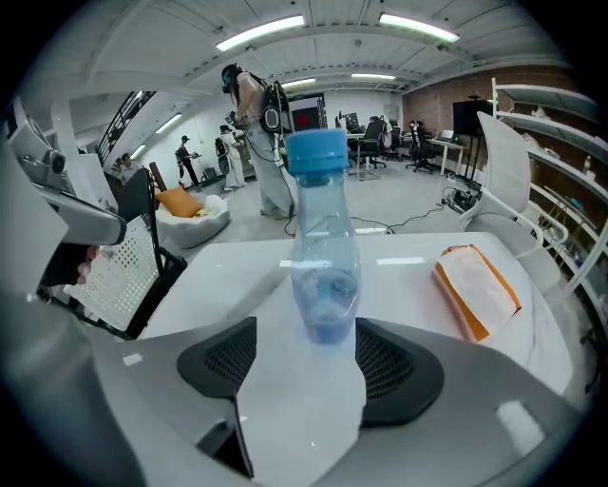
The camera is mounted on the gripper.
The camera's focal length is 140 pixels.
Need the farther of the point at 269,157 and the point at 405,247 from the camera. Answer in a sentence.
The point at 269,157 is farther.

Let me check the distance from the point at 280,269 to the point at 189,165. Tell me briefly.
Looks like 213.8 in.

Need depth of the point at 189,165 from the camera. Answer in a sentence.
I'd estimate 135.2 in.

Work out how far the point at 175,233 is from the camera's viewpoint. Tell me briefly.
Maybe 44.8 in.

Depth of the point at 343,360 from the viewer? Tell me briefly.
Roughly 6.4 in from the viewpoint.

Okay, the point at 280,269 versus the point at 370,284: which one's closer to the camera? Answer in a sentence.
Pretty sure it's the point at 370,284.

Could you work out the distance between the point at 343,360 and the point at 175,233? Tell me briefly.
65.9 in or so.

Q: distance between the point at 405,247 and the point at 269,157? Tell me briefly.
About 47.8 in, straight-line.

